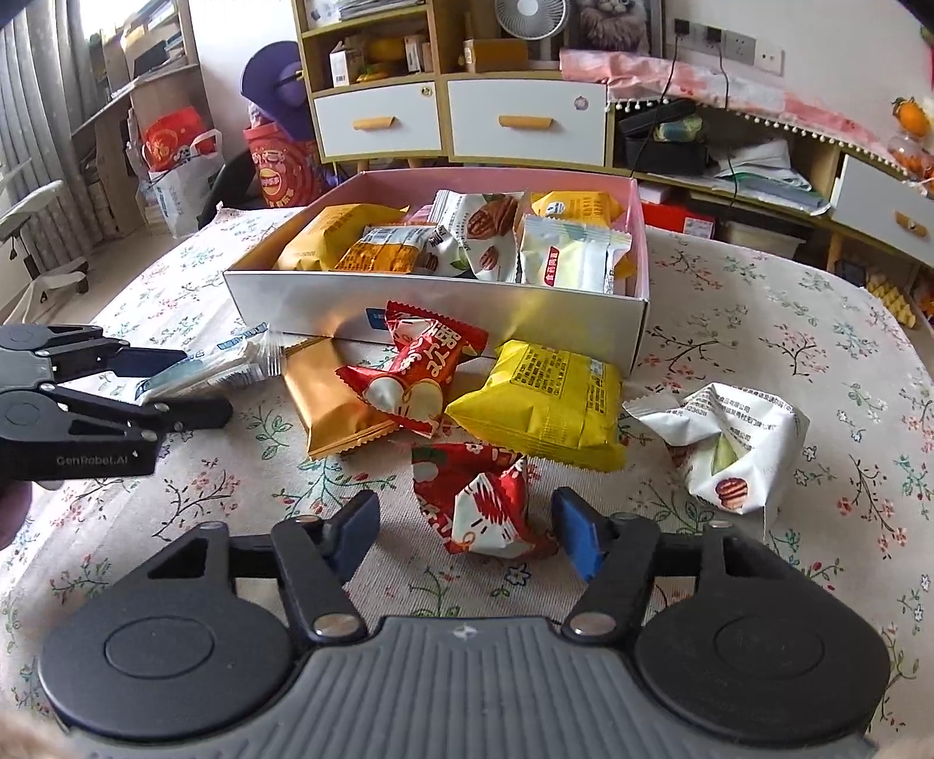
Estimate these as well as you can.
From where this photo was taken, how far away is the crumpled white packet at <735, 443>, in inches? Roughly is fine. Reply in plain English.

5 inches from the camera.

is the crumpled red-and-white packet at <479, 501> thinner than 2.4 inches across
Reply YES or NO.

YES.

what is distance between the crumpled red-and-white packet at <479, 501> and the crumpled white packet at <735, 443>
Answer in inches. Roughly is fine. Reply in plain English.

4 inches

Give the depth of the crumpled red-and-white packet at <479, 501> relative to the camera. Answer in inches. Roughly is fine. Reply in plain English.

That's 5 inches.

